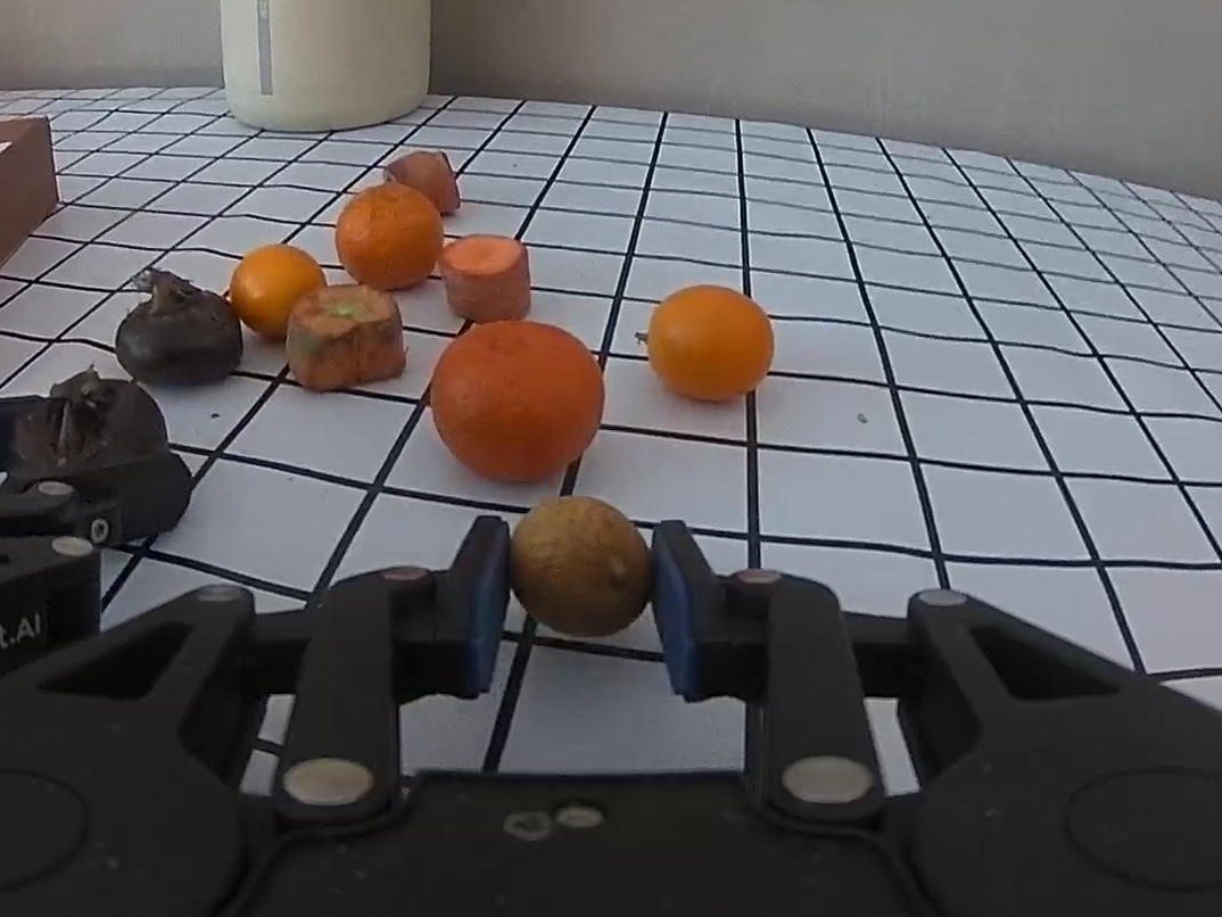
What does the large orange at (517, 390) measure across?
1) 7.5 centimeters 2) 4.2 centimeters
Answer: 2
